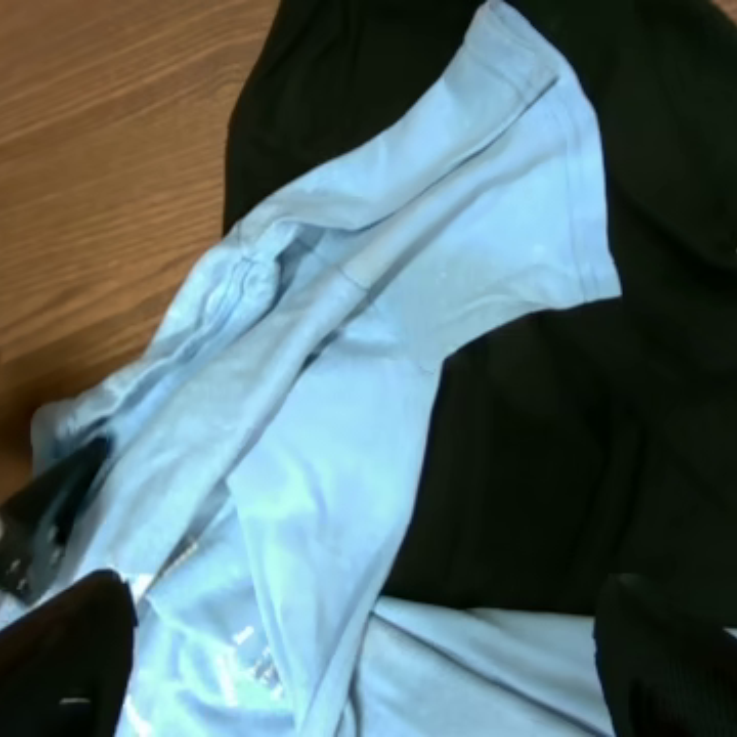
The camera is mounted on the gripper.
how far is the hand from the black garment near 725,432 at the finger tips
26.5 cm.

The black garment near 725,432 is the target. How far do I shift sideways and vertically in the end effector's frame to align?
Right 16.4 cm and down 8.2 cm.

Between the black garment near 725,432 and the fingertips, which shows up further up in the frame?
The black garment near 725,432.

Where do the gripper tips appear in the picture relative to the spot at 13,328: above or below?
Below.

